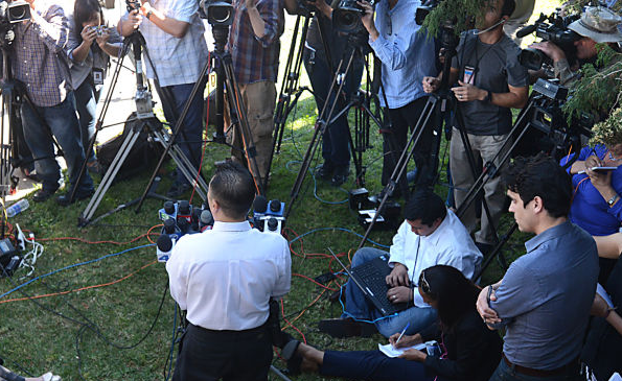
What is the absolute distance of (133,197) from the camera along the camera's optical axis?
21.8ft

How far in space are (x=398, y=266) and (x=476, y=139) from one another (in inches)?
47.8

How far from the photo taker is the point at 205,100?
23.6ft

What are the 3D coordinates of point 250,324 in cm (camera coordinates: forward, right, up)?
(344, -29, -63)

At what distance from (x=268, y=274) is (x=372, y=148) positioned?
414 cm

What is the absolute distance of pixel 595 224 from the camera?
4.59 m

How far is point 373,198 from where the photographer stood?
21.2 ft

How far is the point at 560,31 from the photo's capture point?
4780mm

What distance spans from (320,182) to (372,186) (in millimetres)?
489

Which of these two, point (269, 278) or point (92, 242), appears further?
point (92, 242)

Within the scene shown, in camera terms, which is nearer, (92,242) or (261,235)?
(261,235)

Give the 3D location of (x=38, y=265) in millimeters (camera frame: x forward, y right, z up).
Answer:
(5760, -2192, -602)

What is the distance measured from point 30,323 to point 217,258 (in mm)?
2530

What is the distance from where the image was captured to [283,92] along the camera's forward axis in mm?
6534

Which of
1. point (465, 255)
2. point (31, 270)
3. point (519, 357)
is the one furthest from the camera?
point (31, 270)

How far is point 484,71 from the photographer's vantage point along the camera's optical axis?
5379 millimetres

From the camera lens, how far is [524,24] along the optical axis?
675cm

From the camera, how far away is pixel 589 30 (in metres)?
4.70

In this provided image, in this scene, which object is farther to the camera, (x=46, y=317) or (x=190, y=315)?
(x=46, y=317)

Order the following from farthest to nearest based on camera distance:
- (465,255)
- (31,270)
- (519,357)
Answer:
(31,270), (465,255), (519,357)

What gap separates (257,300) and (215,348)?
0.31 metres

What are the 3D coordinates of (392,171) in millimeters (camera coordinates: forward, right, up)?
(6253, 676, 153)

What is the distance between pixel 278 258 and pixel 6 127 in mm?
5283
